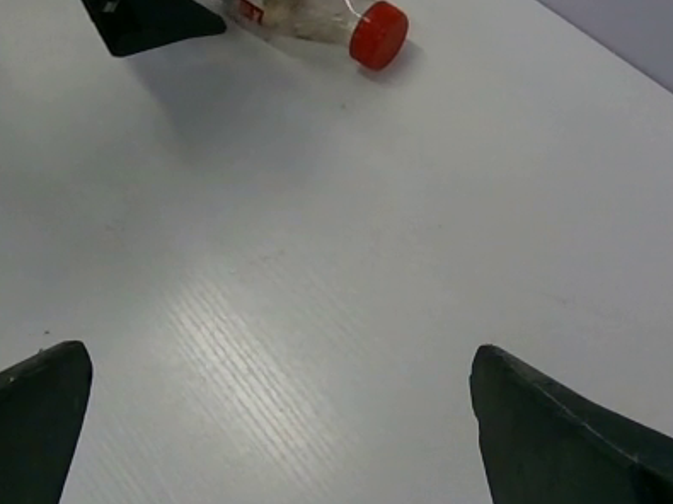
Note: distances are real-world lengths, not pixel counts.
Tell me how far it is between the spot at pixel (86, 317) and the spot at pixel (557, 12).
approx. 36.3cm

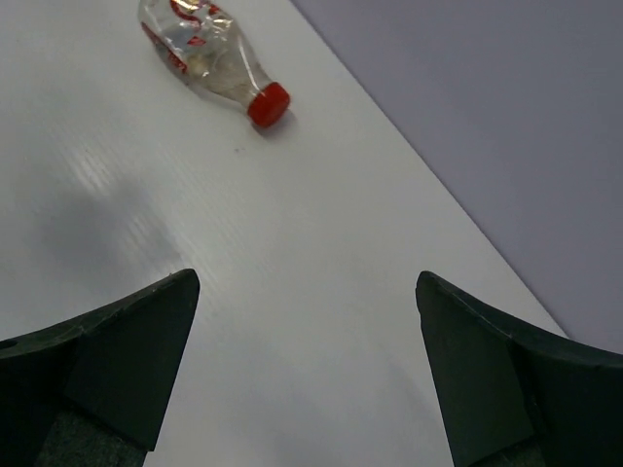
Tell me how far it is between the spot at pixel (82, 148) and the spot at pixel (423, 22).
approx. 30.0cm

